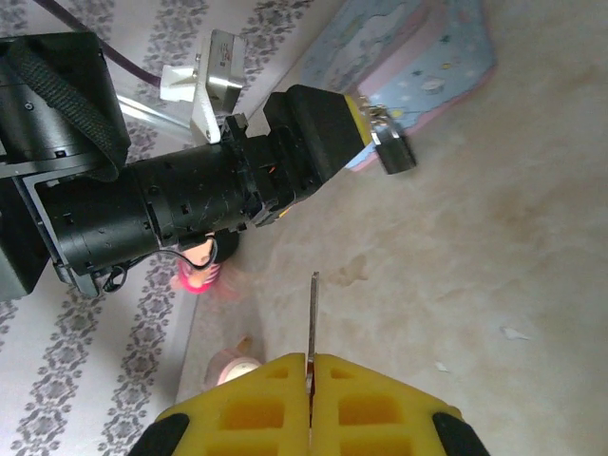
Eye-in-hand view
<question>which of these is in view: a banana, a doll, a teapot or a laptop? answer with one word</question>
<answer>doll</answer>
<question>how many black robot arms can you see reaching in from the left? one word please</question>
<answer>one</answer>
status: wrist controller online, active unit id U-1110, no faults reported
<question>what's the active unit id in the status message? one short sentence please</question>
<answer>the active unit id is U-1110.</answer>
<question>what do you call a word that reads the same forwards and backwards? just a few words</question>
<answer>a palindrome</answer>
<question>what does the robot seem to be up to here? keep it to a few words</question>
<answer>unlocking a padlock with a key</answer>
<question>Tell me if the padlock @ x=395, y=152 is nearer to the camera than 0.2 m.</question>
<answer>no</answer>
<question>How far is the spot at pixel x=81, y=214 from where the picture was taken? Roughly is fine. Answer in a sentence.</question>
<answer>The camera is 0.19 m from the spot at pixel x=81, y=214.</answer>
